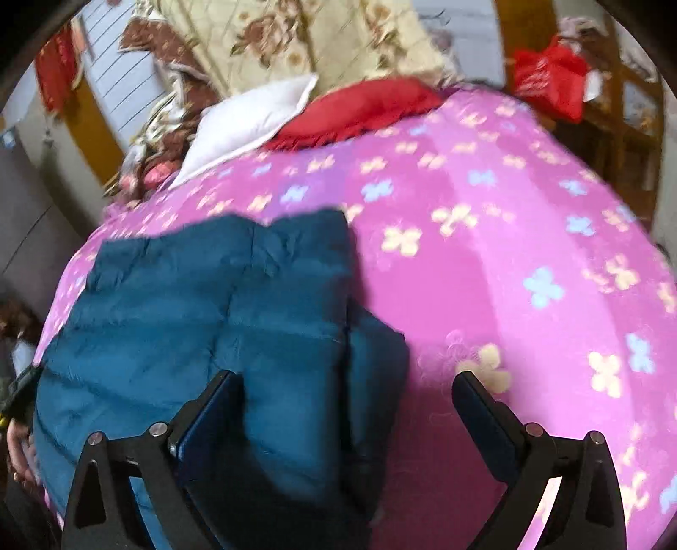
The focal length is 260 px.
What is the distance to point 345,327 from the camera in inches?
4.79

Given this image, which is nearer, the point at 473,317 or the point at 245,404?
the point at 245,404

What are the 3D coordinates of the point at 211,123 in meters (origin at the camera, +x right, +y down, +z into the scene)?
(-0.390, -0.536, 0.584)

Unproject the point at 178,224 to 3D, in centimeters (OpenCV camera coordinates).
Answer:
(-29.5, -13.9, 39.5)

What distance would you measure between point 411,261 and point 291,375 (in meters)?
0.148

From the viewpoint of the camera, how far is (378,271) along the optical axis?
212 millimetres

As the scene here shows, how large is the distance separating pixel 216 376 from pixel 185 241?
15.7cm

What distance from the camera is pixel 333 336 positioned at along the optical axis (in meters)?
0.115

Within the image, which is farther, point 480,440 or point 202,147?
point 202,147

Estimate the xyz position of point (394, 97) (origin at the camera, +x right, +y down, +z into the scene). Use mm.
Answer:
(118, -451, 443)

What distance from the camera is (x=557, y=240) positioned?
183mm

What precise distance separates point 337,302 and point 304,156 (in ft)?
1.247

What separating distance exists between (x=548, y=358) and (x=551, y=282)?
69 millimetres

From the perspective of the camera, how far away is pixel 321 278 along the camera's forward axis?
0.154 metres

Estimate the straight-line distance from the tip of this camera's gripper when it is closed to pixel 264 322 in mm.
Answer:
48

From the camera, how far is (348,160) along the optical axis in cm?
35.7

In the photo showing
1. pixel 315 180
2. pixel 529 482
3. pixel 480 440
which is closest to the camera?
pixel 529 482

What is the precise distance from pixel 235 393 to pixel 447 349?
5.07 inches

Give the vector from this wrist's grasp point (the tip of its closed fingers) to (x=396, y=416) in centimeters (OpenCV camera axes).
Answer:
(3.2, 3.2, 1.3)

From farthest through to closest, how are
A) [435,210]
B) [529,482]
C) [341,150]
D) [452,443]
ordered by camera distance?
[341,150] > [435,210] > [452,443] > [529,482]

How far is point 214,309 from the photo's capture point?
14.7 cm

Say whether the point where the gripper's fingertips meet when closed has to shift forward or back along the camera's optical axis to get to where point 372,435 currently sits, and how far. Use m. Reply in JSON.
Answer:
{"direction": "back", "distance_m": 0.029}

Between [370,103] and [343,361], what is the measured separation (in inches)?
21.87

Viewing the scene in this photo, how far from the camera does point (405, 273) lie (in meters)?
0.204

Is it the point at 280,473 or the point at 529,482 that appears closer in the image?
the point at 529,482

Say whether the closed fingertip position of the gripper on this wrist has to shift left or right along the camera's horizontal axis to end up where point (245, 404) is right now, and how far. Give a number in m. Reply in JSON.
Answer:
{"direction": "left", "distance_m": 0.042}

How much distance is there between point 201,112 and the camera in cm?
66.0
